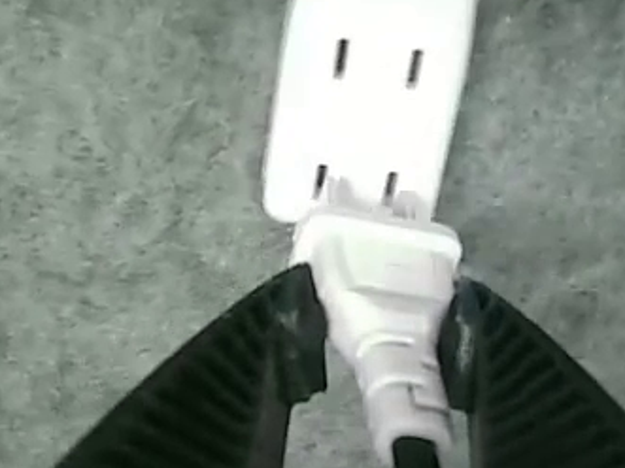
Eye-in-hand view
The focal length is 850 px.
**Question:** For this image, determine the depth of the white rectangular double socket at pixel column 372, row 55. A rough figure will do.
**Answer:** approximately 13 centimeters

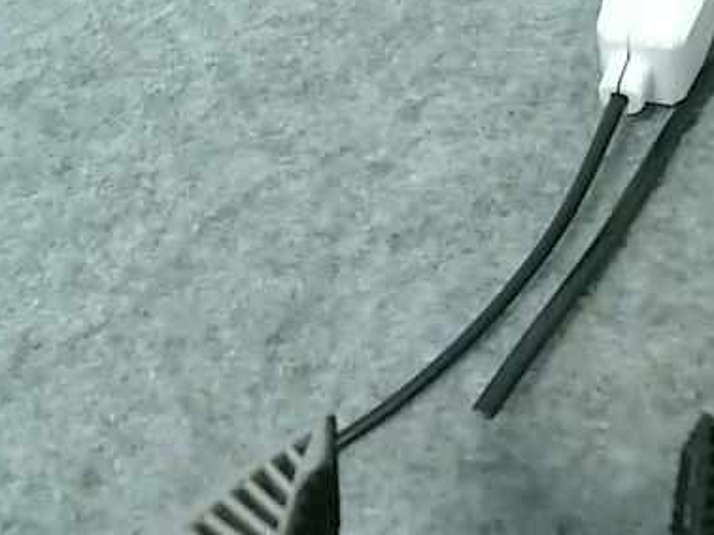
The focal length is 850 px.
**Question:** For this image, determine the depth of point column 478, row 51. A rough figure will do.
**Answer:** approximately 23 centimeters

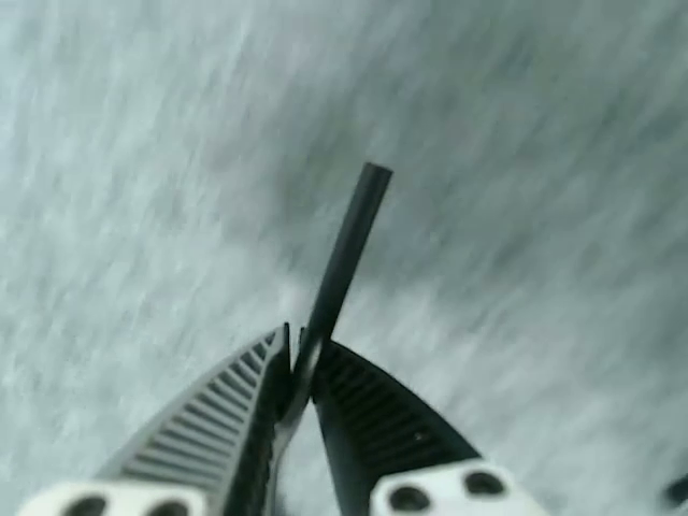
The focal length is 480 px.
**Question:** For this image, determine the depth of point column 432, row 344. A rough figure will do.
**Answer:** approximately 14 centimeters

